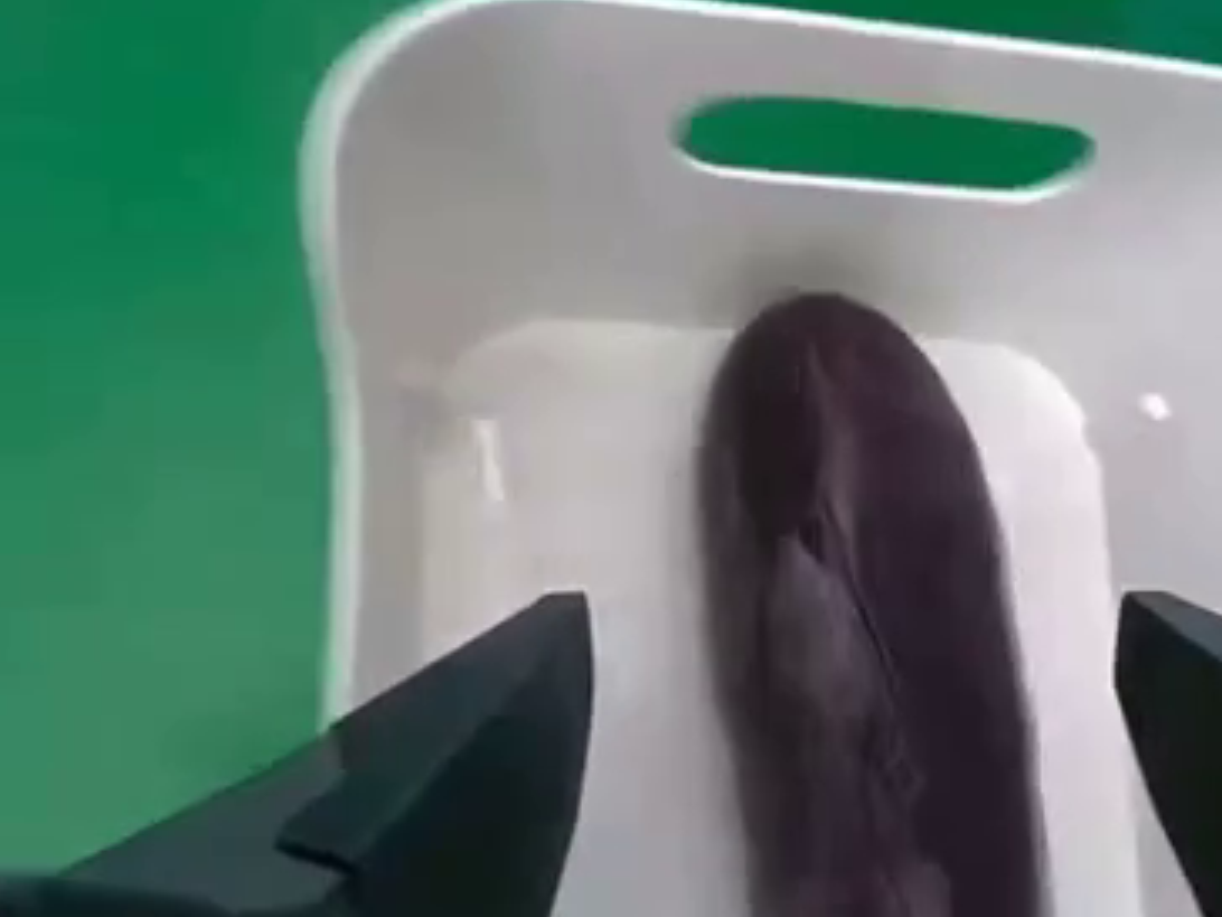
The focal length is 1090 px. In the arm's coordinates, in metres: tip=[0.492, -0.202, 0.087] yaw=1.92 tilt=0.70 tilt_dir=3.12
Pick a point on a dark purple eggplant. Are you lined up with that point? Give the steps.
Dark purple eggplant: at (861, 626)
Where the gripper would land if lowered vertically: (683, 716)
Gap right in the image ≈ 0.018 m
Gap up in the image ≈ 0.011 m
Image right, in the arm's axes = (cos(yaw), sin(yaw)) = (cos(1.92), sin(1.92)) = (-0.342, 0.940)
Image up, in the arm's axes = (-sin(yaw), cos(yaw)) = (-0.940, -0.342)
Move = gap right × image right + gap up × image up = 0.018 × (-0.342, 0.940) + 0.011 × (-0.940, -0.342) = (-0.016, 0.013) m
Goal = tip + move = (0.492, -0.202) + (-0.016, 0.013) = (0.476, -0.189) m
Length of the move = √((-0.016)² + 0.013²) = 0.021 m
Lined up (within 0.02 m)? 0.021 ≥ 0.02, so no
